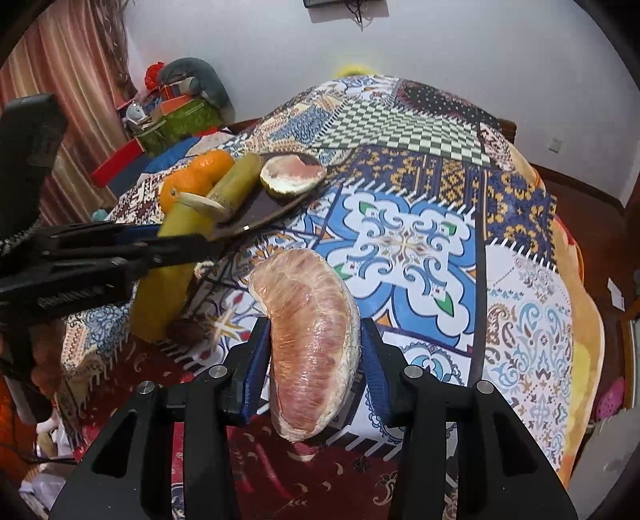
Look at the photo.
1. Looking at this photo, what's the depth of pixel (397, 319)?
0.140 m
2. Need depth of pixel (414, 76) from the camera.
0.942 m
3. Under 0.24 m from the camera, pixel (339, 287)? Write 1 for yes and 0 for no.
1
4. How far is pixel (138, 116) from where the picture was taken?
1.241 m
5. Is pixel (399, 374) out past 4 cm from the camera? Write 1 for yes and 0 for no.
1
